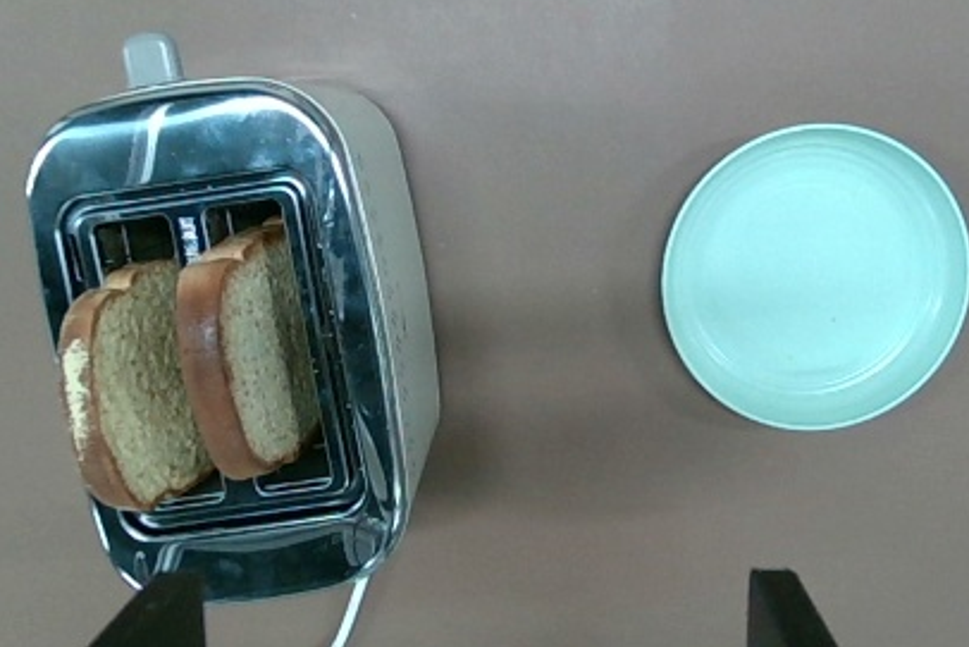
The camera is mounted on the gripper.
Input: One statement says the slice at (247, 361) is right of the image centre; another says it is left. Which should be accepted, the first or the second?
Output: the second
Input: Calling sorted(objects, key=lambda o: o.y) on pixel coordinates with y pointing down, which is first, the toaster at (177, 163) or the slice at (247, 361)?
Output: the toaster
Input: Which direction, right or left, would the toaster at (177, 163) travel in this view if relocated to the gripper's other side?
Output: right
